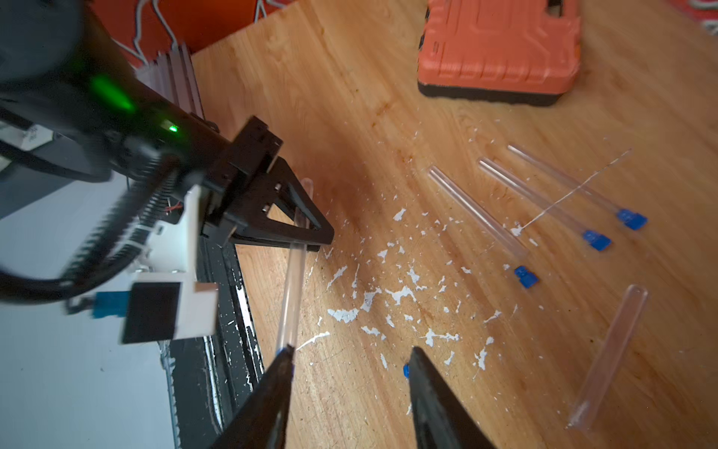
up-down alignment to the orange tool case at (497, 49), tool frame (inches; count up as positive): +5.0
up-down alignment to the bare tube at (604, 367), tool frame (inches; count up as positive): -5.8
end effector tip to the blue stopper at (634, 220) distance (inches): 14.7
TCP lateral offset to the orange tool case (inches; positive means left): -7.4
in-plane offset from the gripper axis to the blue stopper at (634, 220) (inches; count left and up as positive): (-12.5, -1.6)
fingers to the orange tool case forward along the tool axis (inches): 12.8
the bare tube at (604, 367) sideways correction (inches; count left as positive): -9.9
